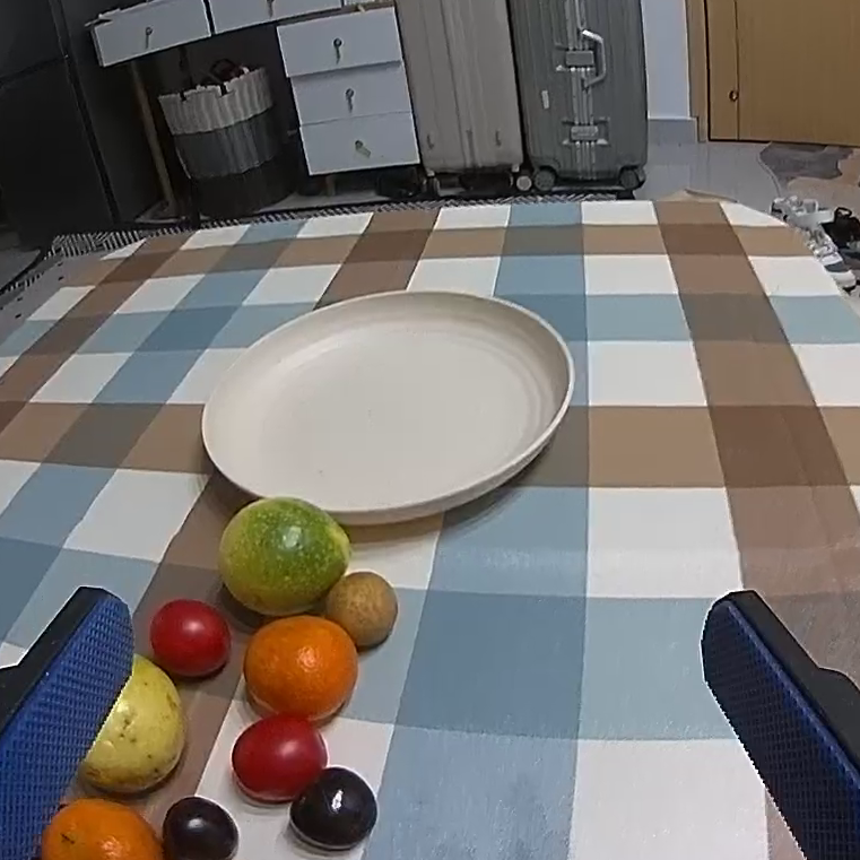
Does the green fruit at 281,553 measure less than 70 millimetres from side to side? Yep
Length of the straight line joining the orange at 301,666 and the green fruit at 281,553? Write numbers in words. Forty-nine millimetres
